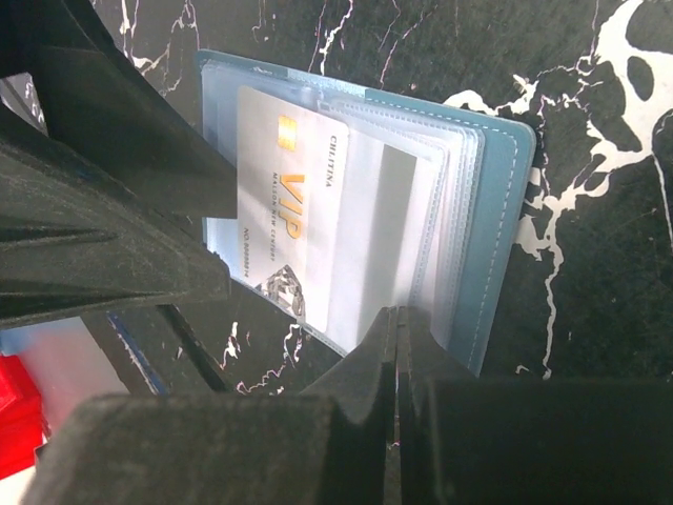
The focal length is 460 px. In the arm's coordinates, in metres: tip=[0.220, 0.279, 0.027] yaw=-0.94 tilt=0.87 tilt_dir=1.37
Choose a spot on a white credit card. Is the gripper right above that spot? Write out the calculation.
White credit card: at (290, 139)
Where the gripper would land: (424, 302)
Offset right in the picture ≈ -0.048 m
Offset up in the picture ≈ 0.055 m
Picture right, in the arm's axes = (cos(yaw), sin(yaw)) = (cos(-0.94), sin(-0.94)) = (0.590, -0.808)
Picture up, in the arm's axes = (-sin(yaw), cos(yaw)) = (0.808, 0.590)
Move = offset right × picture right + offset up × picture up = -0.048 × (0.590, -0.808) + 0.055 × (0.808, 0.590) = (0.016, 0.071) m
Goal = tip + move = (0.220, 0.279) + (0.016, 0.071) = (0.236, 0.350) m
Length of the move = √(0.016² + 0.071²) = 0.073 m
Lined up (within 0.02 m)? 0.073 ≥ 0.02, so no
